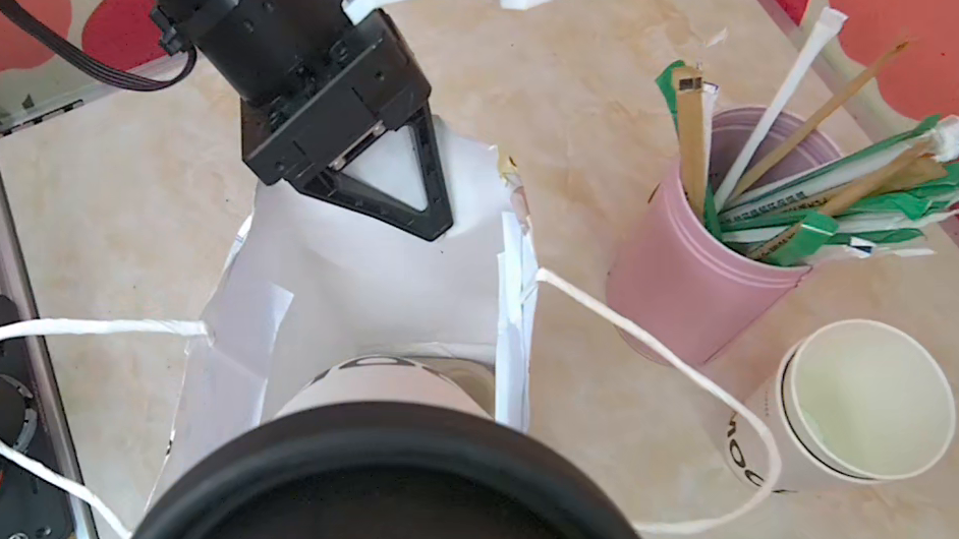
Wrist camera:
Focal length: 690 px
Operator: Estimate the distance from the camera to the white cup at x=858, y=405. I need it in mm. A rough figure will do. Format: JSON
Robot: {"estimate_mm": 416}
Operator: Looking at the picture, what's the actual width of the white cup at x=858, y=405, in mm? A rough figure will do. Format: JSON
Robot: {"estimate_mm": 98}
